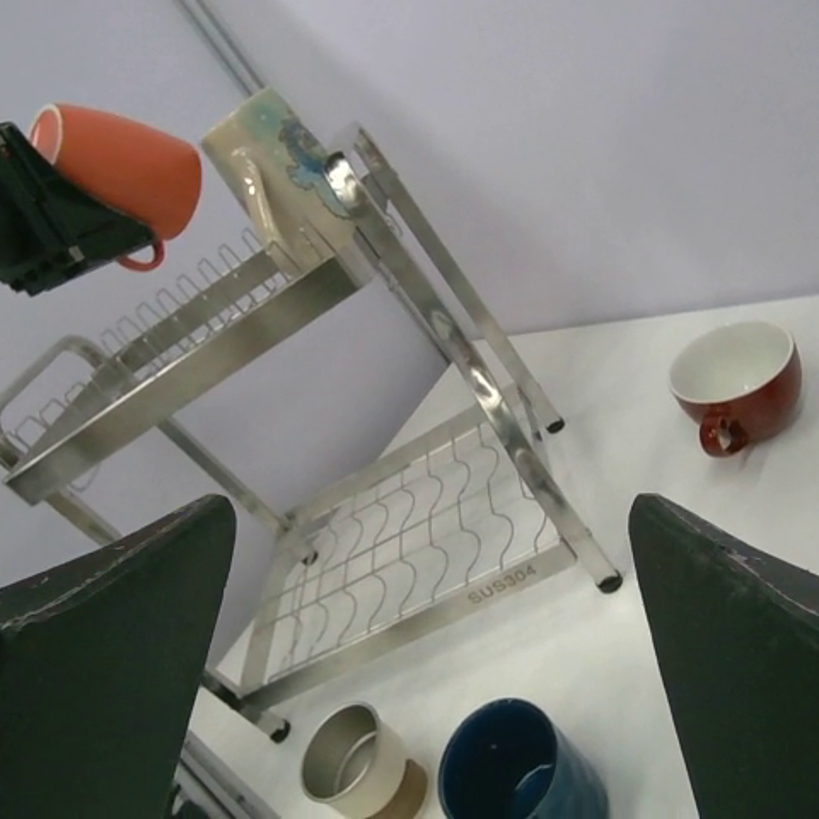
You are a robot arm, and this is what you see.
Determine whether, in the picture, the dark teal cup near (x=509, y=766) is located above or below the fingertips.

below

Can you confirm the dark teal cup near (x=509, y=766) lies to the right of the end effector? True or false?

true

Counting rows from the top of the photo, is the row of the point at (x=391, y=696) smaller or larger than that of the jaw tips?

larger

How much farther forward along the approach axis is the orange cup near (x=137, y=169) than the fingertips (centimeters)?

36.6 centimeters

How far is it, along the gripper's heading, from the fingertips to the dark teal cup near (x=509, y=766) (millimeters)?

33 millimeters

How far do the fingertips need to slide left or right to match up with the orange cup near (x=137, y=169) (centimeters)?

22.0 centimeters left

